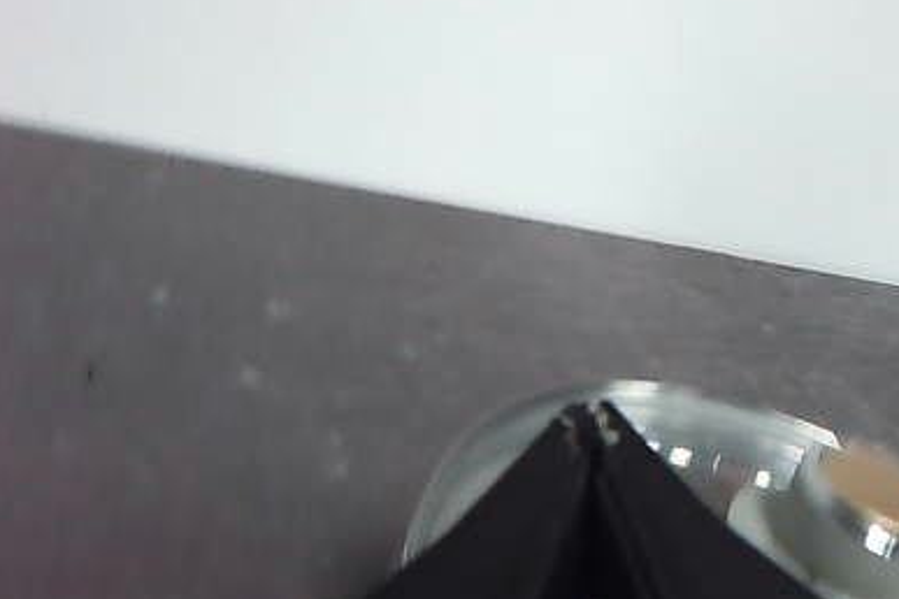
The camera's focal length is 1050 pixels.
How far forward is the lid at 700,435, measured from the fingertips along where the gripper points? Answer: 9.1 in along the approach axis.
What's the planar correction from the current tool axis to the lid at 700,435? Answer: It's 1.7 in right and 5.6 in down in the gripper's frame.
